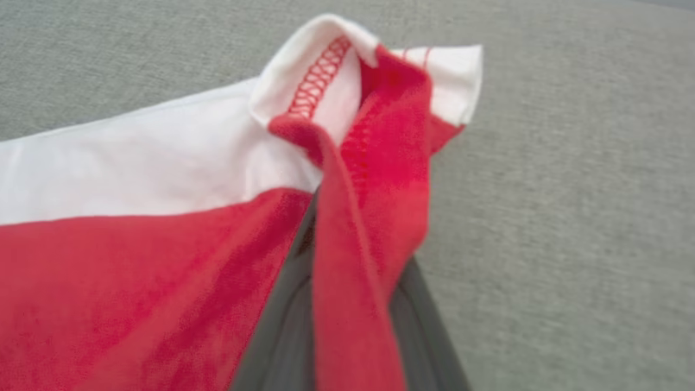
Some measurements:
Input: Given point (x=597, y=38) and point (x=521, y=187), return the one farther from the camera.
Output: point (x=597, y=38)
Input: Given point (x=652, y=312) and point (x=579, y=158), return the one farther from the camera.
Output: point (x=579, y=158)
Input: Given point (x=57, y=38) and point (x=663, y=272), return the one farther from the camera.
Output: point (x=57, y=38)
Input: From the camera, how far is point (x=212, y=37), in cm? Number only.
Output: 16.5
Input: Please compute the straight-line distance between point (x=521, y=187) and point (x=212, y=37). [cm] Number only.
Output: 12.9
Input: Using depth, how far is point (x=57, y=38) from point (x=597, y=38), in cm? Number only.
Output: 22.1
